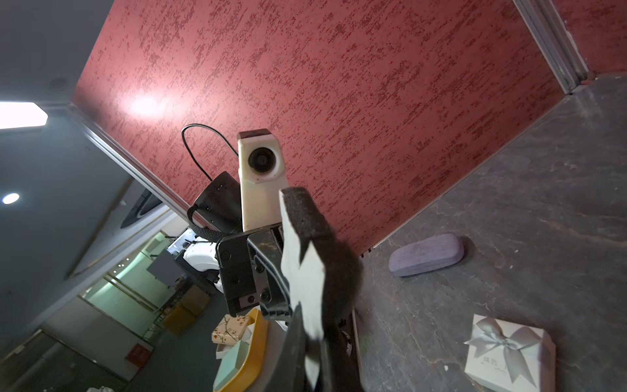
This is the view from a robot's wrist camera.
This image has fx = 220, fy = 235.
[INFO] the purple case at (x=426, y=255) overall length: 0.15 meters.
[INFO] the purple case at (x=426, y=255) depth (from camera): 0.45 meters.
